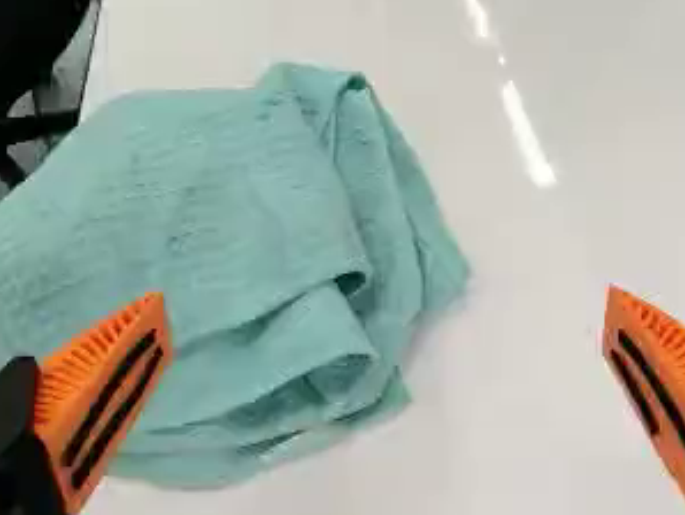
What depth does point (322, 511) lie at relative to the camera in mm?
242

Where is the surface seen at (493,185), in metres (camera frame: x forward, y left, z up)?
(0.312, -0.087, 0.042)

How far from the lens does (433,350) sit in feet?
0.883

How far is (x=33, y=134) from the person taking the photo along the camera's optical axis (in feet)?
4.006

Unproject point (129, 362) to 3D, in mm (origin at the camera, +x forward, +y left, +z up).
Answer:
(166, 59, -28)

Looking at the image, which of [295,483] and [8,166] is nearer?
[295,483]

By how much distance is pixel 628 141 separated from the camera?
32.1cm

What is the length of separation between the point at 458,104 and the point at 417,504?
228 millimetres

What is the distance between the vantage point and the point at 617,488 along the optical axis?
0.236 meters

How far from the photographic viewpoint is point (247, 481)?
249mm

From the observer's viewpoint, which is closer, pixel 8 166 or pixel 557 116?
pixel 557 116

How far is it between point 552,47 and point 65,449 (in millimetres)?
364

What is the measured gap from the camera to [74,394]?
0.139 m

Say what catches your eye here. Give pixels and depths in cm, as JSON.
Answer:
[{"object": "bench", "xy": [619, 118], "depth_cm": 33.0}]

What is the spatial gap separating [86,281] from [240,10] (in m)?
0.248

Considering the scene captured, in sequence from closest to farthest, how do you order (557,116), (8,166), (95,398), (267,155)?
1. (95,398)
2. (267,155)
3. (557,116)
4. (8,166)

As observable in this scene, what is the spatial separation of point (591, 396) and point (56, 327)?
0.770 feet

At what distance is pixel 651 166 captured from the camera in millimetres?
312
